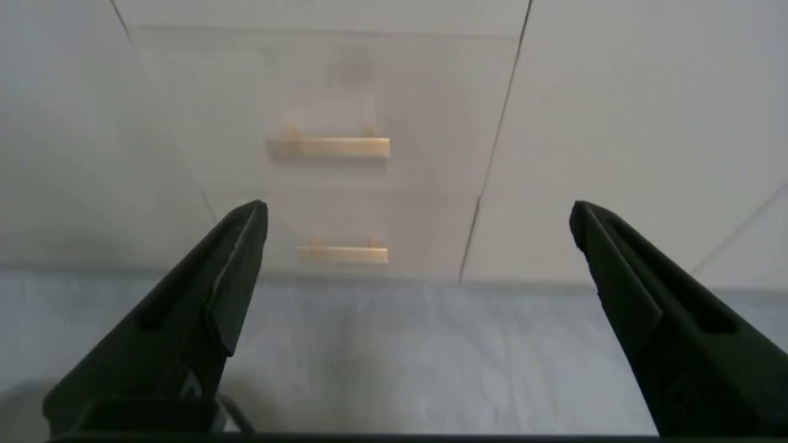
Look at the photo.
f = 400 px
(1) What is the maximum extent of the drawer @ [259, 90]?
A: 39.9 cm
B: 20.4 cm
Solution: A
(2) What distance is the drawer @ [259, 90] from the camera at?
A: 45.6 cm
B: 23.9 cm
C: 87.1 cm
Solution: A
